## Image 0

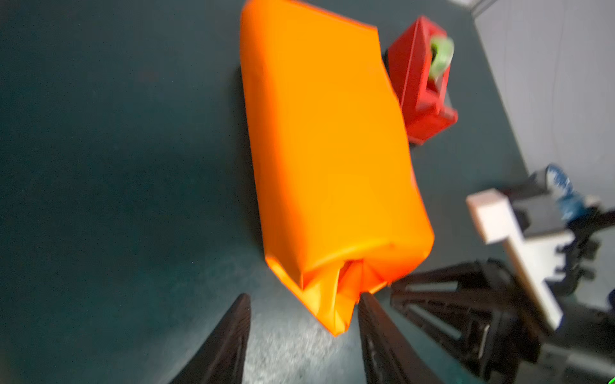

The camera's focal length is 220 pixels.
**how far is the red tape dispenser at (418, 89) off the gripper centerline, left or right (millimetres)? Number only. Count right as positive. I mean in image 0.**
+160

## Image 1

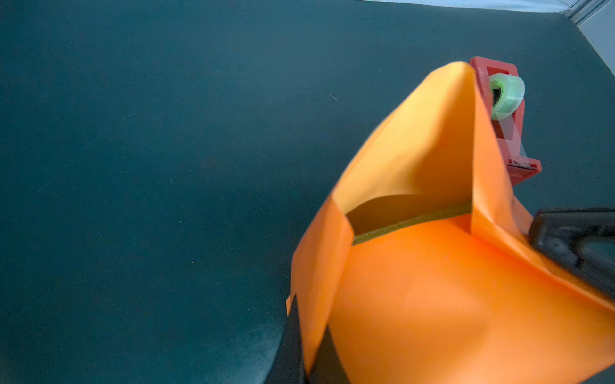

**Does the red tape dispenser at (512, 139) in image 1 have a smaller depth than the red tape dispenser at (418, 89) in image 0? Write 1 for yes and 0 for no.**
1

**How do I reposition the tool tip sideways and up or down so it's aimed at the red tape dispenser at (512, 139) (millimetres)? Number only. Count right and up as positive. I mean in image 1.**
+237, +24

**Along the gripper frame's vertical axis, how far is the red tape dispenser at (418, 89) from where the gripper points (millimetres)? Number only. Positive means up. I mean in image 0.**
+65

